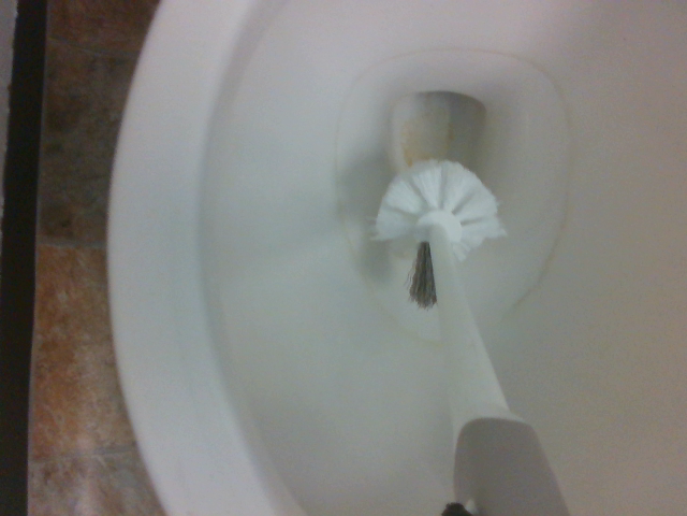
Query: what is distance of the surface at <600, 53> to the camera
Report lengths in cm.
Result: 41.9 centimeters
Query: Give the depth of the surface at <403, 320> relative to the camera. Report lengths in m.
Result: 0.436 meters
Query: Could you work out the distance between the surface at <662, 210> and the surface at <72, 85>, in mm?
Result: 517 millimeters
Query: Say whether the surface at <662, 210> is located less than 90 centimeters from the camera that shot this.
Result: Yes
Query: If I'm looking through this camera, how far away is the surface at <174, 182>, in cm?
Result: 28.4 centimeters
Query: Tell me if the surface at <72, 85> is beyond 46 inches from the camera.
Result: No
